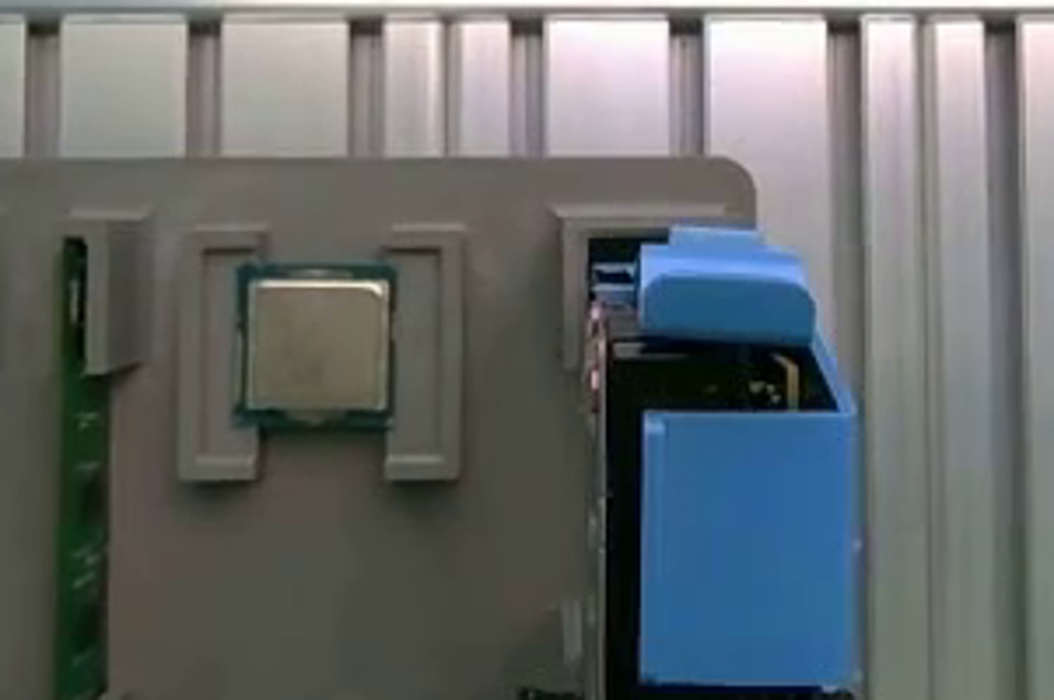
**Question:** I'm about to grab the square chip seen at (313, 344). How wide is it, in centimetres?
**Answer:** 3.4 centimetres or so.

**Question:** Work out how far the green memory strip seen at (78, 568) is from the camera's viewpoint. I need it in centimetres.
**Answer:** The depth is 30.7 centimetres.

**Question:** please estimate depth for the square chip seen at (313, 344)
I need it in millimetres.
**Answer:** Somewhere near 315 millimetres.

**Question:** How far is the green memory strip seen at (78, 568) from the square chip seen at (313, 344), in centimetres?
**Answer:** I'd say 7.1 centimetres.

